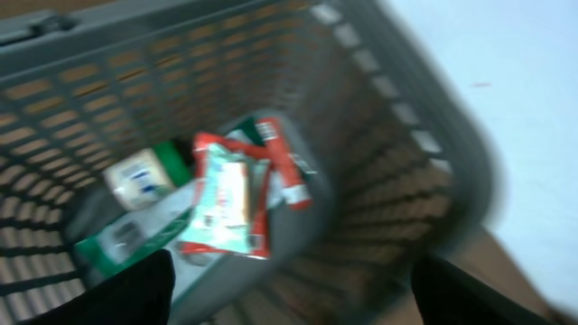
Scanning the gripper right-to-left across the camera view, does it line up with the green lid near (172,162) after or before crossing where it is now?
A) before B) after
B
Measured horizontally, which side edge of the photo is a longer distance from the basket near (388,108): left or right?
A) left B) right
A
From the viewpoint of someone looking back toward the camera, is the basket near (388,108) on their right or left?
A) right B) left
B
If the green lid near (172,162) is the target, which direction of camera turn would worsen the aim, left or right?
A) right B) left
A
